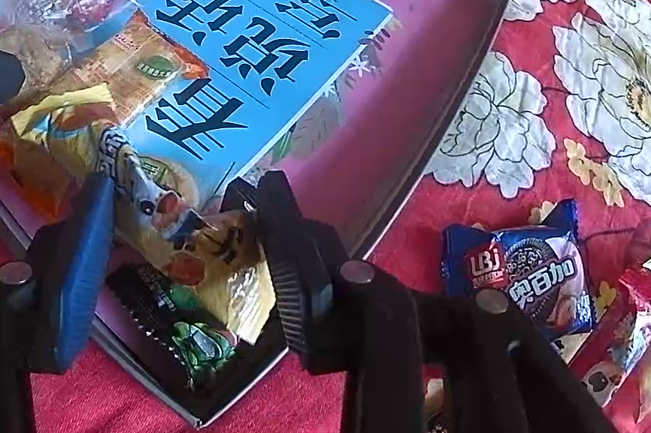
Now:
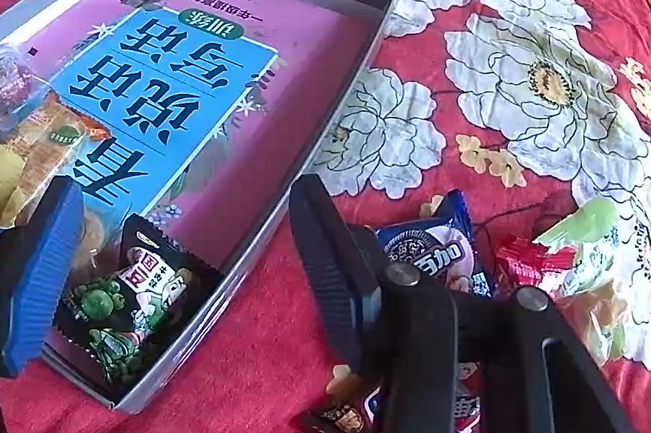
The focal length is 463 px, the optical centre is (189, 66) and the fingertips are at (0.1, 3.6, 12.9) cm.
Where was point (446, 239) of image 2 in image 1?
[562, 253]
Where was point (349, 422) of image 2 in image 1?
out of view
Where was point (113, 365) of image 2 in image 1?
[198, 368]
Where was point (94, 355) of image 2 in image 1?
[177, 354]
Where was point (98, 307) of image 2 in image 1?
[190, 293]
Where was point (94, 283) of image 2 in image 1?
[187, 261]
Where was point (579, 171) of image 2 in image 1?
out of view
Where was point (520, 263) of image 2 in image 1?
[636, 292]
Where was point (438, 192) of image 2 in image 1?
[548, 198]
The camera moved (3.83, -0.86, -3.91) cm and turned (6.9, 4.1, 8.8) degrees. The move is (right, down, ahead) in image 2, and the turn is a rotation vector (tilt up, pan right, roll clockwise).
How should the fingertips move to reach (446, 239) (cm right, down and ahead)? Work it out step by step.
In image 1: (562, 253)
Lens distortion: too large to triangulate
Depth by eye ≈ 16.9 cm
Right of the camera ≈ 11.2 cm
Down from the camera ≈ 7.6 cm
Offset = (right, down, depth) - fingertips = (11.2, 7.6, 16.9) - (0.1, 3.6, 12.9) = (11.1, 4.0, 4.0) cm
If I closed now, would that point be between the fingertips? no
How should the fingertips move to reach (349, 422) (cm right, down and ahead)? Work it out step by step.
In image 1: out of view, so can't triangulate
Depth by eye ≈ 13.2 cm
Right of the camera ≈ 6.2 cm
Down from the camera ≈ 13.9 cm
Offset = (right, down, depth) - fingertips = (6.2, 13.9, 13.2) - (0.1, 3.6, 12.9) = (6.1, 10.3, 0.3) cm
If I closed now, would that point be between the fingertips? no
